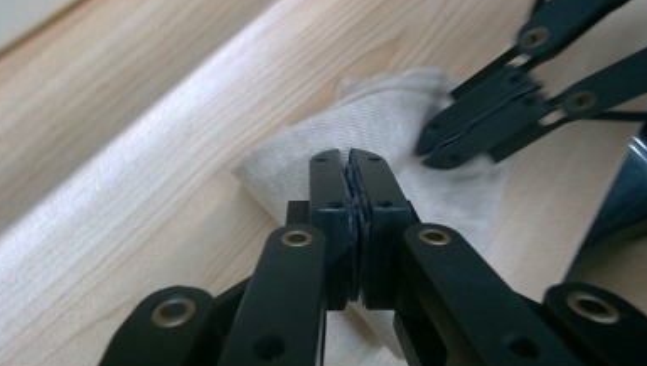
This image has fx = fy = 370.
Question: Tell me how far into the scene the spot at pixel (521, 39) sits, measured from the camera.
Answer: Roughly 10.3 cm

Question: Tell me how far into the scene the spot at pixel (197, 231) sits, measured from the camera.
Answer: Roughly 12.4 cm

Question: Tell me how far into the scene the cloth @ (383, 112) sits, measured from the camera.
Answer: Roughly 11.2 cm

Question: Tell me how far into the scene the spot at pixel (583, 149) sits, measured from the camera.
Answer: Roughly 17.7 cm

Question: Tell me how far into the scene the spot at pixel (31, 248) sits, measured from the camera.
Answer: Roughly 11.1 cm

